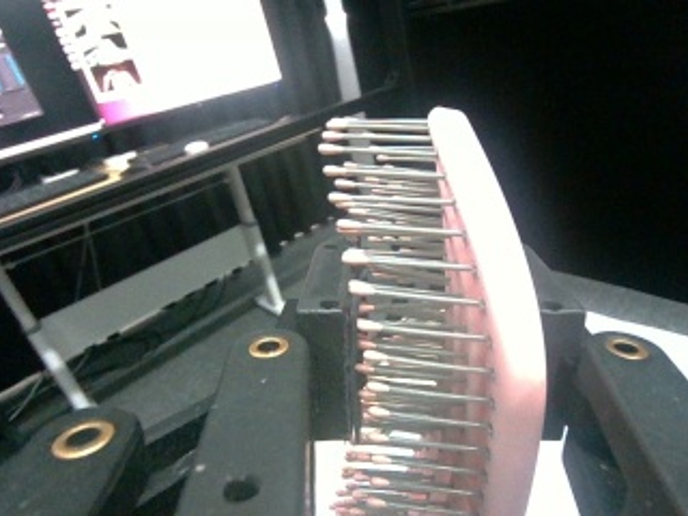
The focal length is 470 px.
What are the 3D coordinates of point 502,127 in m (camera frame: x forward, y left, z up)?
(1.101, -0.382, 0.314)

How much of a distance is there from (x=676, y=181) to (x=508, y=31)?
1.566ft

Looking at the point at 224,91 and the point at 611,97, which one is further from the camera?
the point at 224,91

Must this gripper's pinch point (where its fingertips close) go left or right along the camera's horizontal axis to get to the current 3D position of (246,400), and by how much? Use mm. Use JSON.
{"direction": "left", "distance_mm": 30}

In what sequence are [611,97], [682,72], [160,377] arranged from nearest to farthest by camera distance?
[682,72] < [611,97] < [160,377]

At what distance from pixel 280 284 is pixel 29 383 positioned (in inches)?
39.32

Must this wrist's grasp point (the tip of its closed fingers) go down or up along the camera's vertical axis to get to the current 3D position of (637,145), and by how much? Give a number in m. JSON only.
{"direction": "up", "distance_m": 0.219}

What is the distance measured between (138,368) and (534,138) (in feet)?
5.33

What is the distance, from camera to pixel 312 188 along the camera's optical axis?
99.56 inches

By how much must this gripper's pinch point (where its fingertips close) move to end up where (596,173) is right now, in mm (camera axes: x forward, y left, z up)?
(811, -503, 183)

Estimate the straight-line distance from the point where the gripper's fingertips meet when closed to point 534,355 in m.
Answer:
0.05

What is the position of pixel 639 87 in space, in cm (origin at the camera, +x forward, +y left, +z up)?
(79.6, -53.0, 30.7)

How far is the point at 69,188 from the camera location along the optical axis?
44.28 inches

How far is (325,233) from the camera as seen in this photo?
102.21 inches

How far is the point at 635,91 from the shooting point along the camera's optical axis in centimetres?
80.5

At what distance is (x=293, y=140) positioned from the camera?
4.011 ft

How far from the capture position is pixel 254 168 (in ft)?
7.47

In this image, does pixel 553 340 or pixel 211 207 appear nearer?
pixel 553 340

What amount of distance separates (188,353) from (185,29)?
3.787 feet

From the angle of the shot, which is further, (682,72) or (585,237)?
(585,237)

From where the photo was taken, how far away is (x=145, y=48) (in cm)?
145.1

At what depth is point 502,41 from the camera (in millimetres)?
1020

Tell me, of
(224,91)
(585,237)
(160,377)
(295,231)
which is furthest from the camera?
(295,231)

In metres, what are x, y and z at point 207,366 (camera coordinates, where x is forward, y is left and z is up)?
(1.749, 0.497, -0.399)

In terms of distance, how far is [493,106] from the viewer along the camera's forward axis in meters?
1.10

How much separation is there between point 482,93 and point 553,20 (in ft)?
0.78

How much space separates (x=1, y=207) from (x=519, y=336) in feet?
4.16
